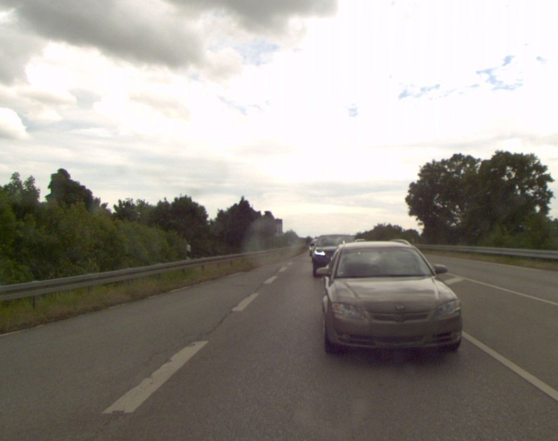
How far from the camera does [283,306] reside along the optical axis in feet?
37.6

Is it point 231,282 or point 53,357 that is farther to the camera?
point 231,282

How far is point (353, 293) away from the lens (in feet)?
20.6

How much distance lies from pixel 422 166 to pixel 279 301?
4075cm

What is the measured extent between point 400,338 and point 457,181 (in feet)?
141

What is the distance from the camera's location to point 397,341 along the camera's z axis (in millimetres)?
5398

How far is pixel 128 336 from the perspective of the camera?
28.5 ft

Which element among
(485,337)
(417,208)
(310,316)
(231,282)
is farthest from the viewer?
(417,208)

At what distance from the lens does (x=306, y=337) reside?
7711mm

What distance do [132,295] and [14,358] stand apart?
242 inches

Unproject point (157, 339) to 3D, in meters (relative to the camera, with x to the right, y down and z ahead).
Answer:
(-2.01, 2.02, 8.20)

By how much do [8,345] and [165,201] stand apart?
60.1 metres

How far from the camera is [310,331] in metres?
8.23

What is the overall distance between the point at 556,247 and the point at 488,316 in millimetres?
16023

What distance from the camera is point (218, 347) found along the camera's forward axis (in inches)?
291

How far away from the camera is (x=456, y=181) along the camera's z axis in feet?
148

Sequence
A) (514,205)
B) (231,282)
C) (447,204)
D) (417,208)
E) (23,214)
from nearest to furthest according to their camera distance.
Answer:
1. (231,282)
2. (23,214)
3. (514,205)
4. (447,204)
5. (417,208)

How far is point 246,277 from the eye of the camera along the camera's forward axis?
65.3 ft

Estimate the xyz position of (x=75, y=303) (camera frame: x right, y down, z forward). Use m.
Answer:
(-4.56, 1.90, 11.15)

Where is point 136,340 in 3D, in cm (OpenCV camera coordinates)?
(-235, 203, 816)

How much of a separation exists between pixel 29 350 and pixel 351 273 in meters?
5.53

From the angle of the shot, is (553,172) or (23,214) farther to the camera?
(553,172)
